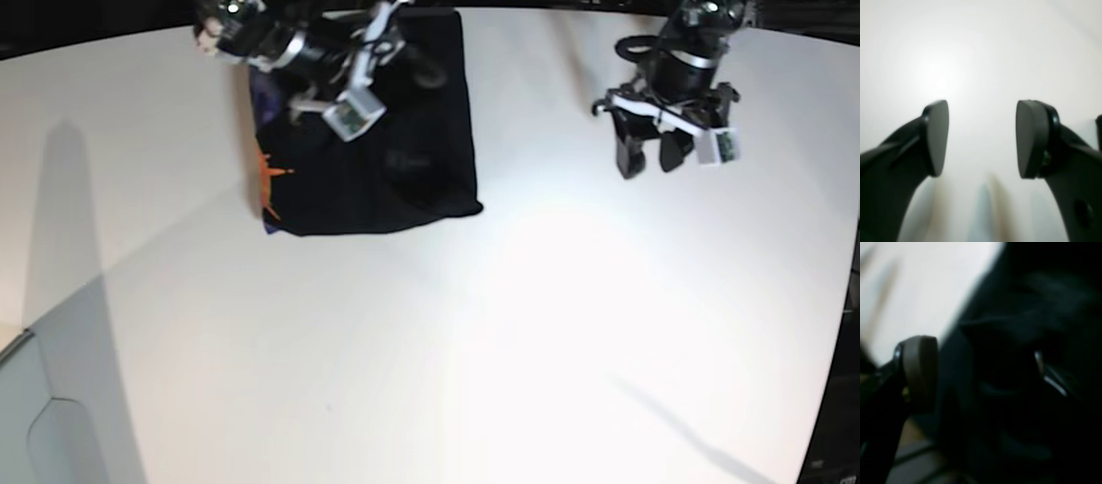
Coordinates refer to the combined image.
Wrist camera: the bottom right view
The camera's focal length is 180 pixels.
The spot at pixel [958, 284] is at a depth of 20 cm.
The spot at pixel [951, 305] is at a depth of 20 cm.
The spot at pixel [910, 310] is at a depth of 22 cm.
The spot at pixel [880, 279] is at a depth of 25 cm.
